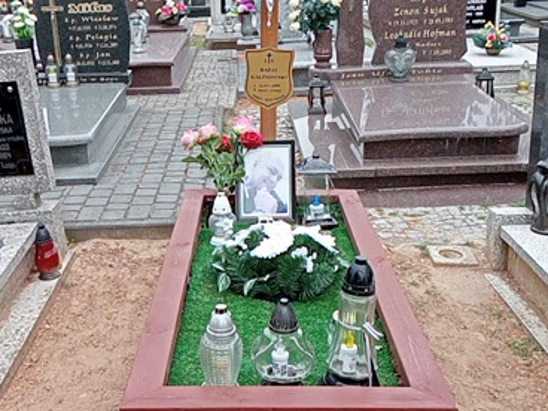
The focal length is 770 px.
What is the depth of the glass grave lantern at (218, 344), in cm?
202.2
